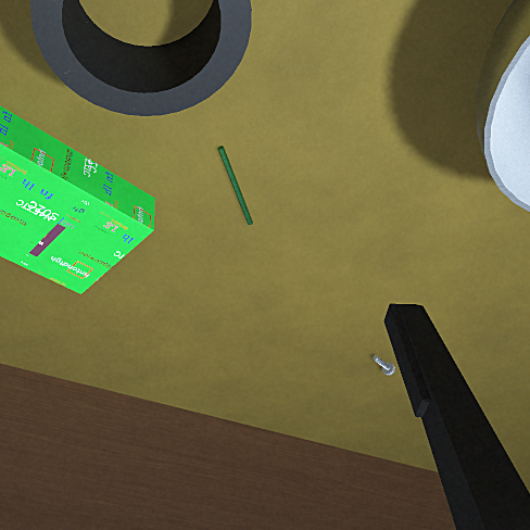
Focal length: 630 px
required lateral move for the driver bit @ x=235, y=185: Right.
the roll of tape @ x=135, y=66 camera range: 35 centimetres.
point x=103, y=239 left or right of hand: Left.
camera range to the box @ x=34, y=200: 40 centimetres.
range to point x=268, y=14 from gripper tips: 28 centimetres.
